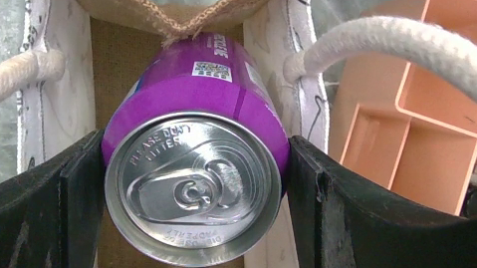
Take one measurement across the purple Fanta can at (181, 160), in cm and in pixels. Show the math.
Real size ≈ 5.8 cm
Edges: (106, 195), (278, 117)
Size in pixels = √((278 − 106)² + (195 − 117)²) = 189 px
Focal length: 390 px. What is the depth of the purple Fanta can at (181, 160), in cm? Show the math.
Depth = focal length × real size / size in pixels = 390 × 5.8 / 189 = 12.0 cm
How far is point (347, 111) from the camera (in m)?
0.297
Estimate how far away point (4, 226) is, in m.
0.064
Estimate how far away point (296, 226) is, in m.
0.129
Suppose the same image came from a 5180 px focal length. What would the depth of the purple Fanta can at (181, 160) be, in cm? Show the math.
Depth = focal length × real size / size in pixels = 5180 × 5.8 / 189 = 159.0 cm
